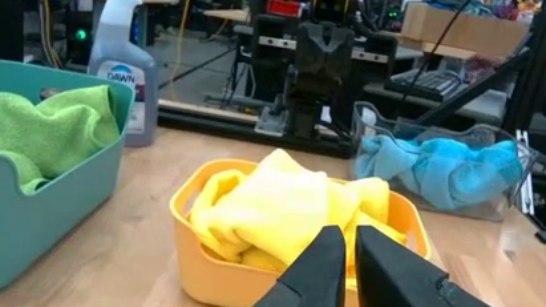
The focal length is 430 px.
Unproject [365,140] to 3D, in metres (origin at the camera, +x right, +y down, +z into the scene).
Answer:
(0.136, -0.019, 0.621)

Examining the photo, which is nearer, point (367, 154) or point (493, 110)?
point (367, 154)

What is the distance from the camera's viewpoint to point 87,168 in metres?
0.41

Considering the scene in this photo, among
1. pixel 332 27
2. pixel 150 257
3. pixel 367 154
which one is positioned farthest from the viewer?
pixel 367 154

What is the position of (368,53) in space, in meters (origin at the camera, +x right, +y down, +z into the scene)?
(0.130, -0.134, 0.581)

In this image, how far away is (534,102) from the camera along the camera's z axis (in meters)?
0.71

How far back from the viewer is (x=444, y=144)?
0.62 m

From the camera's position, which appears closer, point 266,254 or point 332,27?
point 266,254

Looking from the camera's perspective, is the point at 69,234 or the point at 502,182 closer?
the point at 69,234

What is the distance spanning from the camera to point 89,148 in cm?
43.9

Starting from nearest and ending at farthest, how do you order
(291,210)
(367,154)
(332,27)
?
1. (291,210)
2. (332,27)
3. (367,154)

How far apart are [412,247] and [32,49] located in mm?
4286

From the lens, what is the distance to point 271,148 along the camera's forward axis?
2.508 ft

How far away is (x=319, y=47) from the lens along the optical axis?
1.743ft

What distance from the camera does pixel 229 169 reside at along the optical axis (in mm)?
424

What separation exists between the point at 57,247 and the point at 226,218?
0.18 metres

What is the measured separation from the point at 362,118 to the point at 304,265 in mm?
640

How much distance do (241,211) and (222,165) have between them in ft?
0.38

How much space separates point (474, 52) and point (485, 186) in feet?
7.72

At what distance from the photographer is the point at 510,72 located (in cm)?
70.5

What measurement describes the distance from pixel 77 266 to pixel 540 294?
1.498 feet

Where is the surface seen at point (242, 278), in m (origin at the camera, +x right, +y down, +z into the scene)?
(-0.022, 0.093, 0.318)

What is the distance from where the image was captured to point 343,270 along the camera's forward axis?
0.08m
